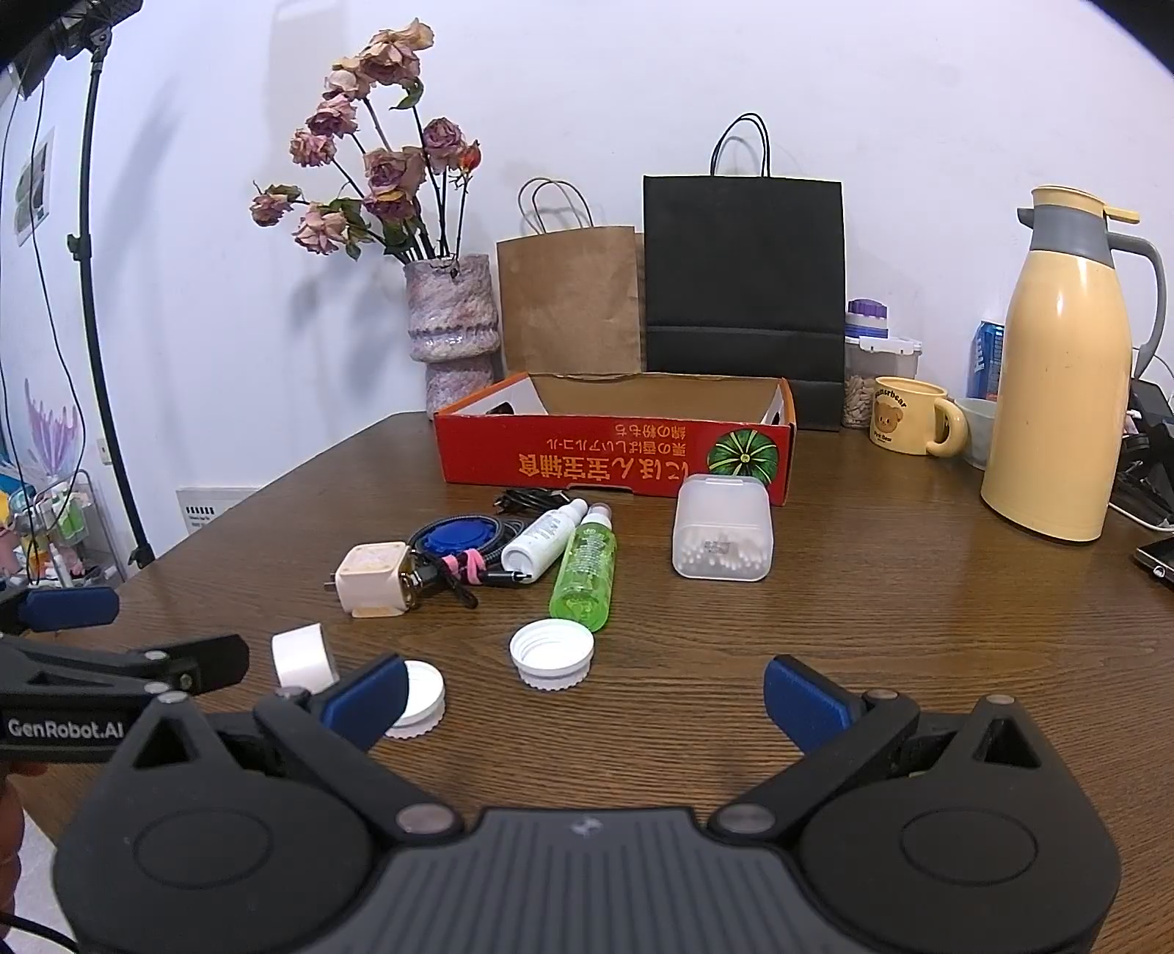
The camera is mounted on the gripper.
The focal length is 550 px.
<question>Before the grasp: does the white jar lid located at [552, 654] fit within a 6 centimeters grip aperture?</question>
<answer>Yes</answer>
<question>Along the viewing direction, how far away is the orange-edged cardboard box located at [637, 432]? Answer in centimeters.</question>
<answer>Close to 44.7 centimeters.</answer>
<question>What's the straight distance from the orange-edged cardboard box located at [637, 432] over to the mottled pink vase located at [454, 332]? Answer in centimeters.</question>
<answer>Looks like 38.5 centimeters.</answer>
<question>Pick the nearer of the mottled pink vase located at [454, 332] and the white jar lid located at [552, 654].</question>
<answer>The nearer one is the white jar lid.</answer>
